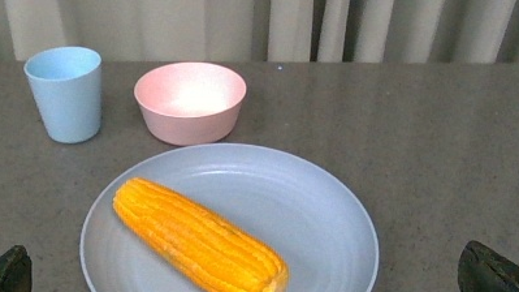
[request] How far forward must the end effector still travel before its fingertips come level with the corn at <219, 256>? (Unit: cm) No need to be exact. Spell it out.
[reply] twenty centimetres
